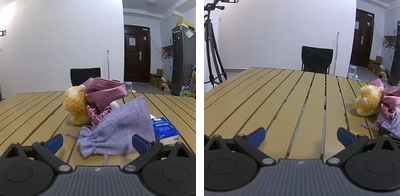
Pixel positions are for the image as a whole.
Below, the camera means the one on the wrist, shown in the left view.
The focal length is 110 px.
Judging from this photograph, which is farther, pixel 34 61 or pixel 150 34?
pixel 150 34

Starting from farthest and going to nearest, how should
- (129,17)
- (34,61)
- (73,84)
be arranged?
(129,17) > (34,61) > (73,84)

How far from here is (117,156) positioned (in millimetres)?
167

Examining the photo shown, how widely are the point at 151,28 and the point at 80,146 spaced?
4600 mm

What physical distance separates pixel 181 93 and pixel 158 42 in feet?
8.432

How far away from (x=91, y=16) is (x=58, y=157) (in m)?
1.944

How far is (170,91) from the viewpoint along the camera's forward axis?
2648 millimetres

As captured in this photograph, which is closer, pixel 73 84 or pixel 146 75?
pixel 73 84

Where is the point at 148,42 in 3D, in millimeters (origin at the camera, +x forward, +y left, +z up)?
(3471, -1823, 2082)

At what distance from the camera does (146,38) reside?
3434 millimetres

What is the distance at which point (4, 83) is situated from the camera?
6.378 ft

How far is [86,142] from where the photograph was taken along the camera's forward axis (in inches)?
6.62

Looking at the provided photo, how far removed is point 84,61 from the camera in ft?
5.591

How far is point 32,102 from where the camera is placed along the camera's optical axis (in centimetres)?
45.3

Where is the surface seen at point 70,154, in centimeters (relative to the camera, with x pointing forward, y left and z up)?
(17.3, 4.9, -9.8)

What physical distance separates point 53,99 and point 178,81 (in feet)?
9.164

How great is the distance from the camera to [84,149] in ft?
0.537
